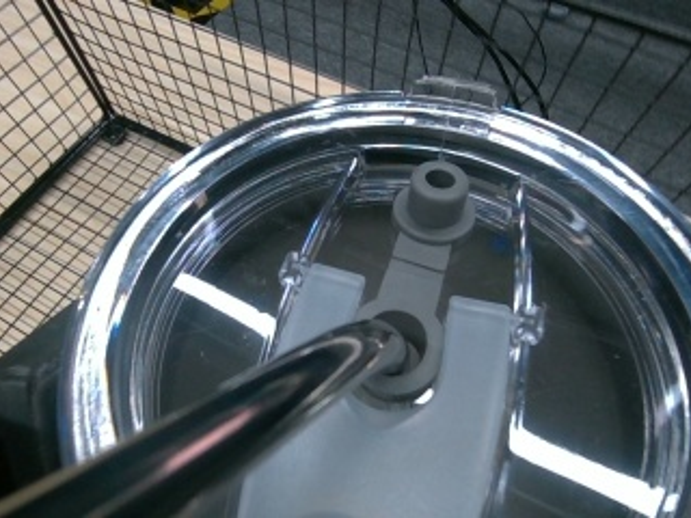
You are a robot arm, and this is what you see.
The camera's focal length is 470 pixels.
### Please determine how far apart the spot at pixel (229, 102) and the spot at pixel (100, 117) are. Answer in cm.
8.9

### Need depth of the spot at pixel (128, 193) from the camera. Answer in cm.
28.8

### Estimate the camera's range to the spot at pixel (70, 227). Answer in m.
0.275

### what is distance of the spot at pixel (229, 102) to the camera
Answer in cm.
32.7

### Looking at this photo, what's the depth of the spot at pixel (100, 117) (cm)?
31.8

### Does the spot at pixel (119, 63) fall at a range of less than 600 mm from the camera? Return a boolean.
True

